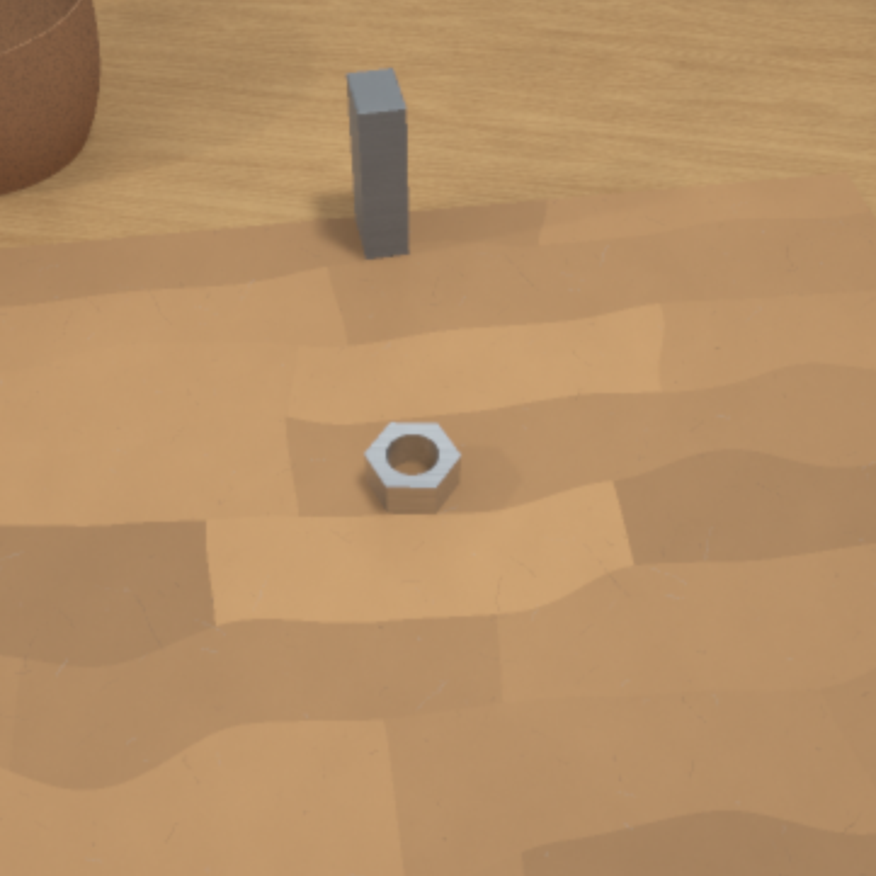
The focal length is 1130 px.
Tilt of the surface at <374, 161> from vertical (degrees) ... 1°
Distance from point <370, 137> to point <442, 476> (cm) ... 15.7 cm
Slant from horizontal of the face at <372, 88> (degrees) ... 0°
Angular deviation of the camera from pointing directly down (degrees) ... 41°
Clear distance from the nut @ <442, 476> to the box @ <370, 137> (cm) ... 11.8 cm
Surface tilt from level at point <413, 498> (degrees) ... 88°
